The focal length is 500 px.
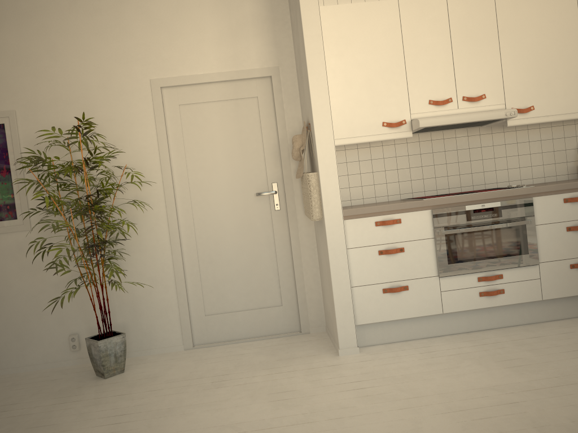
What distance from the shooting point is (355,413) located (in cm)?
237

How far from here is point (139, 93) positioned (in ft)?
12.1

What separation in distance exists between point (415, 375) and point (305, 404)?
653 mm

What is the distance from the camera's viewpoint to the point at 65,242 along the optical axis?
12.1 ft

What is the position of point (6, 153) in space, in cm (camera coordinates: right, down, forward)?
(-205, -43, 362)

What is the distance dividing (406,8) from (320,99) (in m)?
0.98

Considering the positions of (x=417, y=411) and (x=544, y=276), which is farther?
(x=544, y=276)

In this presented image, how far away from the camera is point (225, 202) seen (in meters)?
3.79

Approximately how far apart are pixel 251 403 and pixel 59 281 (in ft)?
6.22

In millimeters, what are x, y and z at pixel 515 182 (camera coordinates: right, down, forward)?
(1758, -237, 3892)

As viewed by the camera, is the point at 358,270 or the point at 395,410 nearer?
the point at 395,410

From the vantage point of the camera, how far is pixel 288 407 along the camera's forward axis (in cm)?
253

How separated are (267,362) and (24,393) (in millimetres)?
1566

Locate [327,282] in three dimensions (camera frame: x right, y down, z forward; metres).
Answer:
(0.26, 0.48, 3.44)

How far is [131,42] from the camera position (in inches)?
145

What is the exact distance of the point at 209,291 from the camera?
3797 mm

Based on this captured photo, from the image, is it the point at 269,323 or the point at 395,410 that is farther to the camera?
the point at 269,323

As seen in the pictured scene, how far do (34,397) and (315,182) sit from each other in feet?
7.24

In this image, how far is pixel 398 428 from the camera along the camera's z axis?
218 cm

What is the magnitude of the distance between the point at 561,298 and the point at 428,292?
37.5 inches

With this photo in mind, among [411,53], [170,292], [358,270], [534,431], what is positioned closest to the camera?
[534,431]

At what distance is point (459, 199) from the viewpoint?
129 inches

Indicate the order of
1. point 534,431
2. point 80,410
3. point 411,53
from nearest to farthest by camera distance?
point 534,431 → point 80,410 → point 411,53
